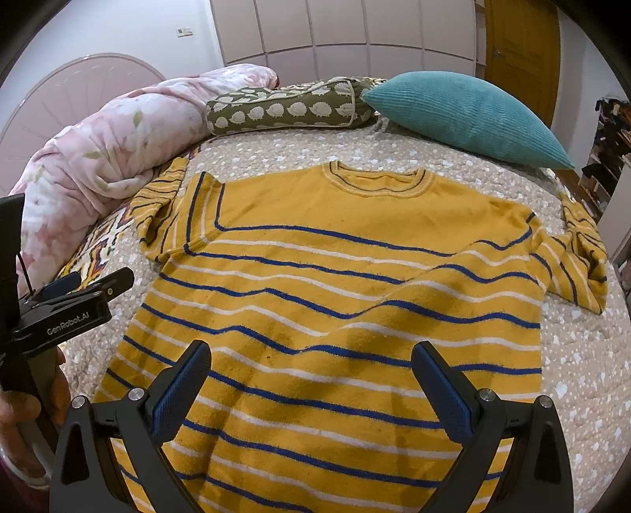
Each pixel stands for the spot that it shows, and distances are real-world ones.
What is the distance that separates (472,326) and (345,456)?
13.2 cm

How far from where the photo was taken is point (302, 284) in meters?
0.207

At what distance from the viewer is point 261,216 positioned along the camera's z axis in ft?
0.921

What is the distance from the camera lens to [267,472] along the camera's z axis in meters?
0.118

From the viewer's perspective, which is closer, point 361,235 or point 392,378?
point 392,378

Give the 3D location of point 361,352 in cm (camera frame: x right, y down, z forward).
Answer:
(3.5, 5.6, 15.7)

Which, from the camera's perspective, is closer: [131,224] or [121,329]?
[121,329]

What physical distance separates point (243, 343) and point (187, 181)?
15.41 inches

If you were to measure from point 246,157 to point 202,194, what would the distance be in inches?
6.54

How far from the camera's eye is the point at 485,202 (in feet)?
0.792

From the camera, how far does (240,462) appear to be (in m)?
0.122

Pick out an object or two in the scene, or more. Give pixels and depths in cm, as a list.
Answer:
- yellow sweater (335, 284): 20.8 cm
- teal cushion (465, 114): 29.0 cm

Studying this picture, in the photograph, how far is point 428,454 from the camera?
4.38 inches

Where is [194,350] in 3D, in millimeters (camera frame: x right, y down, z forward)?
(-52, 35, 95)

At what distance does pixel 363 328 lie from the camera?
0.160 metres

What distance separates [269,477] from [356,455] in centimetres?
6.0

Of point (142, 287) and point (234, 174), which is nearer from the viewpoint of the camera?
point (142, 287)

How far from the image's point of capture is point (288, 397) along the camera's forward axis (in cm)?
14.7
